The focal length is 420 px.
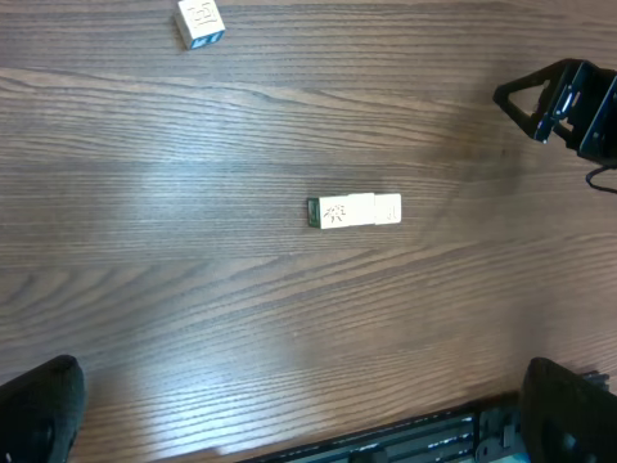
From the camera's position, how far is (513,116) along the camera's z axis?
38.7 cm

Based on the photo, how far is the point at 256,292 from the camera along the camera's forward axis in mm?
406

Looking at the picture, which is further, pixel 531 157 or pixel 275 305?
pixel 531 157

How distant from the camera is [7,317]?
0.32 meters

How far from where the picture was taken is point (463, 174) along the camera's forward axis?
0.49 m

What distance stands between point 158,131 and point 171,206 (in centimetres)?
6.5

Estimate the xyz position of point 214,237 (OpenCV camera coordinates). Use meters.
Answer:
(-0.088, 0.005, 0.385)

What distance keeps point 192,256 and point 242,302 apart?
0.218 ft

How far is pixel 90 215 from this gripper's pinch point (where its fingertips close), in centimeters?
30.8

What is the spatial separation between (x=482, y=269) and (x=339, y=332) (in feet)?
0.67

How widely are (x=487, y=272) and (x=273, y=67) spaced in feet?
1.16

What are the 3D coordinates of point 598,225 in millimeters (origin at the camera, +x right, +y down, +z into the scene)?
(410, -8, 598)

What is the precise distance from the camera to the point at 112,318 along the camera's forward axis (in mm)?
356

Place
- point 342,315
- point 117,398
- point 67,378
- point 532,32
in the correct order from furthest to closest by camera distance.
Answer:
point 532,32 > point 342,315 > point 117,398 > point 67,378

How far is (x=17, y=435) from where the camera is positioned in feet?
0.23

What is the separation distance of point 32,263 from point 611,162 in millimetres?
504

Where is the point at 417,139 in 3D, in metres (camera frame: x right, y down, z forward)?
(0.120, -0.101, 0.465)

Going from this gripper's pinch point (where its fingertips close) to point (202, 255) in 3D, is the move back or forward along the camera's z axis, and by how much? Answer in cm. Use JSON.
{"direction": "forward", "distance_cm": 28.8}

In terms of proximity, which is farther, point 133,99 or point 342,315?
point 342,315

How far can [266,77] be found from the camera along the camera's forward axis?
1.286 ft

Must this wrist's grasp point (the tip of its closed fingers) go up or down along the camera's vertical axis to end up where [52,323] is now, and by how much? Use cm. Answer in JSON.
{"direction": "down", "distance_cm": 4.2}

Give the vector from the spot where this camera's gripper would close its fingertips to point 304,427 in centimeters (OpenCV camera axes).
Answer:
(-0.1, 17.3, 34.4)

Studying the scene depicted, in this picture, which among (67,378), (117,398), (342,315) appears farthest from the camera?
(342,315)

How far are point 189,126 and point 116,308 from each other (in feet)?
0.56

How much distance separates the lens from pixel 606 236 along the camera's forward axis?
60.7 centimetres

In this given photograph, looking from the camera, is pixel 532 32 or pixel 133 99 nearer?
pixel 133 99

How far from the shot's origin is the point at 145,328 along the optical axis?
0.37 meters
